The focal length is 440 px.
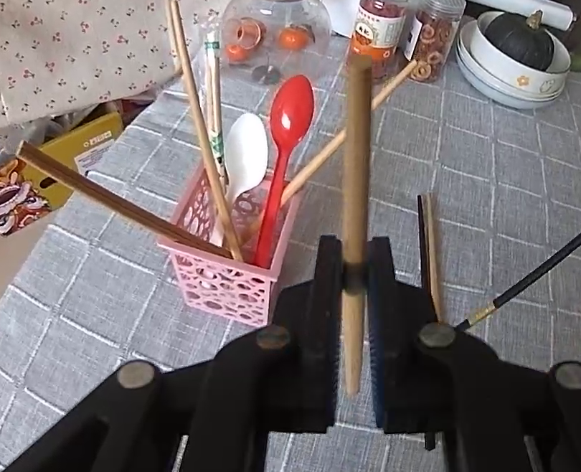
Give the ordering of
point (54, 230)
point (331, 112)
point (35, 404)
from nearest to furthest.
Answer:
point (35, 404) → point (54, 230) → point (331, 112)

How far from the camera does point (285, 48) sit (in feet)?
1.73

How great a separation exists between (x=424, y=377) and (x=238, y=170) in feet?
0.78

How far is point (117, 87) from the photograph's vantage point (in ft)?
2.01

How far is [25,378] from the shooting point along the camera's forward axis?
0.30 meters

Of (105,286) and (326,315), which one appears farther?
(105,286)

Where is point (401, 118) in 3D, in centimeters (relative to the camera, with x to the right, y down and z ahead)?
(13.1, -13.7, 49.7)

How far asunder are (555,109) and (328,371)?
62.9cm

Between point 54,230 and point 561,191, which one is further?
point 561,191

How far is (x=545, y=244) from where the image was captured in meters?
0.41

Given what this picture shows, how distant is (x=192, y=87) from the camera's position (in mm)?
253

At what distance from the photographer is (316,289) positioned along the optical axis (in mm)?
96

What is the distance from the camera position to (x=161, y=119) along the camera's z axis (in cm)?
45.8

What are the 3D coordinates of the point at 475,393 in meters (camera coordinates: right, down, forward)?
(0.029, 0.027, 0.065)

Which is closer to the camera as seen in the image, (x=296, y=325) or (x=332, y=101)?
(x=296, y=325)

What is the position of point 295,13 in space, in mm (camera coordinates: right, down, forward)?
(1, -246, 448)

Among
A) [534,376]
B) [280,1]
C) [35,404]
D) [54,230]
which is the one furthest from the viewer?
[280,1]

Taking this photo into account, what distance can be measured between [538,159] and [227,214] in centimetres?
40.1

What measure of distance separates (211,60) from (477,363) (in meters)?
0.25

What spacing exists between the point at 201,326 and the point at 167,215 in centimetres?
10.9

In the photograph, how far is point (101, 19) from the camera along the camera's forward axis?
1.808 feet

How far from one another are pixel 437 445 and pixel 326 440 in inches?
3.37

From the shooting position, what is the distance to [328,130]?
0.47 metres
